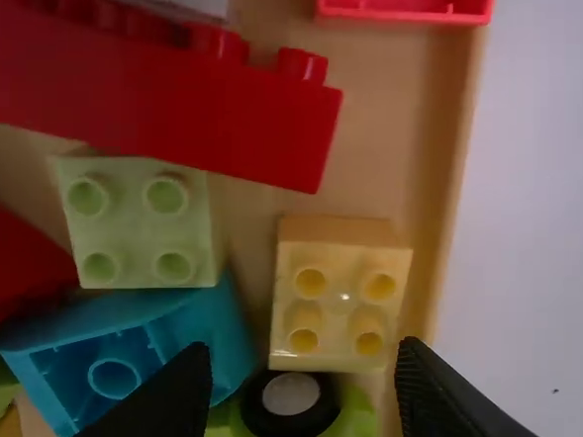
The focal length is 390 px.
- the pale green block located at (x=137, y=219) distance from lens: 9 centimeters
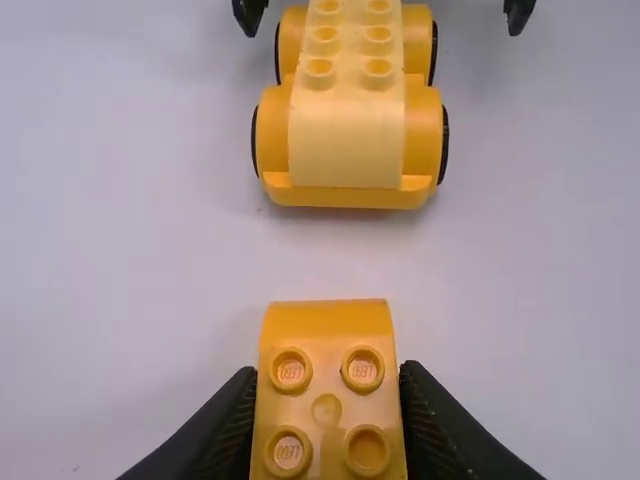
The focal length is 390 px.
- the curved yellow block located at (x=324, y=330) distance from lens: 9 centimeters
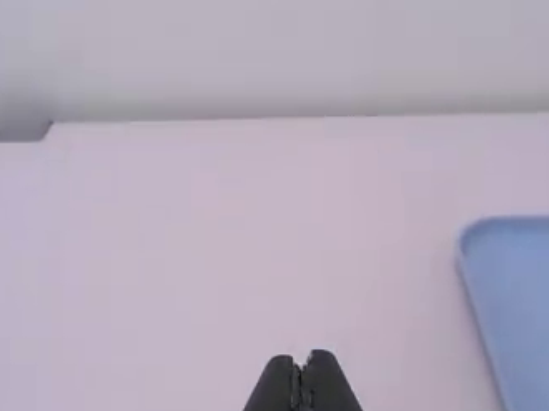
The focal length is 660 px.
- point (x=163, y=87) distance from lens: 58 centimeters
